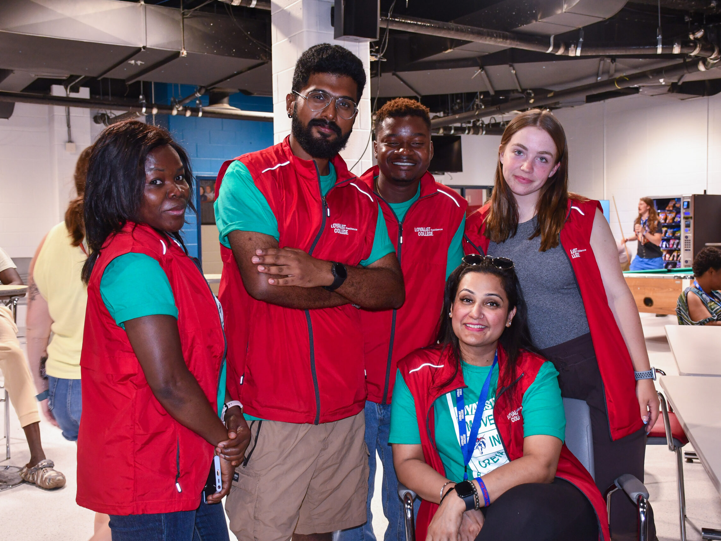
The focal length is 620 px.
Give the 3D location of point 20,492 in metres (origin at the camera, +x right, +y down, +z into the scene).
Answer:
(-1.92, 1.25, 3.53)

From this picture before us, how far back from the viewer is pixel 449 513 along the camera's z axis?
1.63 meters

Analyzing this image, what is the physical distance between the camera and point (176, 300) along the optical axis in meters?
1.39

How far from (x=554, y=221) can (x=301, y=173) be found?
33.0 inches

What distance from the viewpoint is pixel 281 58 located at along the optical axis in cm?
396

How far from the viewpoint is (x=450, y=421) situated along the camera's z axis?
187 centimetres

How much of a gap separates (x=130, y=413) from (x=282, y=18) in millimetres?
3247

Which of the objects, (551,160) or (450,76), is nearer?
(551,160)

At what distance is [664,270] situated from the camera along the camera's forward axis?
749 cm

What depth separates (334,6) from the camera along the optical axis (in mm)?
3770

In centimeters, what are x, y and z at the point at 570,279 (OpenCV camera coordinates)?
(67, 3, 200)

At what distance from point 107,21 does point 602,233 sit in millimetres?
4546

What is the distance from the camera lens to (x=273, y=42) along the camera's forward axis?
160 inches

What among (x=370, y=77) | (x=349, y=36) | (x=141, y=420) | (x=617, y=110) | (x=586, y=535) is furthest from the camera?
(x=617, y=110)

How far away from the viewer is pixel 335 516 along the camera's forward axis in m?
1.82

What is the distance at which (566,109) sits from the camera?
478 inches

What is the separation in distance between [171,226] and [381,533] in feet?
6.74

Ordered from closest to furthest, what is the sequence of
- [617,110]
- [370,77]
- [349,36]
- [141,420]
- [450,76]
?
1. [141,420]
2. [349,36]
3. [370,77]
4. [450,76]
5. [617,110]

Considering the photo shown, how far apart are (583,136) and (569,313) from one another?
1083cm

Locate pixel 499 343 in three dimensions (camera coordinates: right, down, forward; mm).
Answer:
(440, 230, 1972)

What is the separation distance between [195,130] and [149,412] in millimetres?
8837

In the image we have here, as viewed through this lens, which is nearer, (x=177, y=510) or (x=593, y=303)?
(x=177, y=510)

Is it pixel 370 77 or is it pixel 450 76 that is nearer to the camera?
pixel 370 77
